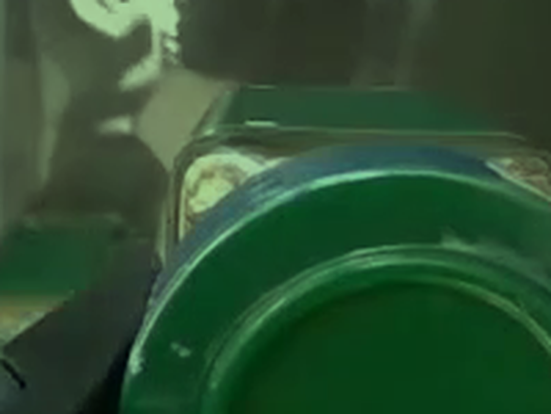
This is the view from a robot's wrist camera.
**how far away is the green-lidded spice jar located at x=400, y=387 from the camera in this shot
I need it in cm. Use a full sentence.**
The estimated depth of the green-lidded spice jar located at x=400, y=387 from the camera is 6.6 cm.

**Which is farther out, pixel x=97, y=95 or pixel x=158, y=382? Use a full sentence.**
Measured from the camera, the farther of pixel x=97, y=95 and pixel x=158, y=382 is pixel x=97, y=95.

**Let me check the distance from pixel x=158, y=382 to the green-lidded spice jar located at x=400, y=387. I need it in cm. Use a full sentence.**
The Euclidean distance from pixel x=158, y=382 to the green-lidded spice jar located at x=400, y=387 measures 1.8 cm.

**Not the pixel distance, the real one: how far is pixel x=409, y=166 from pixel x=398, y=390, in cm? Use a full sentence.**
As the crow flies, pixel x=409, y=166 to pixel x=398, y=390 is 1.6 cm.

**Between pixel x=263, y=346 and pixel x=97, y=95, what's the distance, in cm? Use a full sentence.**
The segment joining pixel x=263, y=346 and pixel x=97, y=95 has a length of 25.1 cm.

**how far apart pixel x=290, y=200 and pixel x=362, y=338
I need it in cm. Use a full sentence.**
Pixel x=290, y=200 and pixel x=362, y=338 are 1.1 cm apart.

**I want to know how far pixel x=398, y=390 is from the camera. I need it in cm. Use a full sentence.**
Pixel x=398, y=390 is at a depth of 6.6 cm.

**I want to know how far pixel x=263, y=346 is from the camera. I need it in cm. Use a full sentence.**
Pixel x=263, y=346 has a depth from the camera of 6.4 cm.

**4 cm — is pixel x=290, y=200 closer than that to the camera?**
No

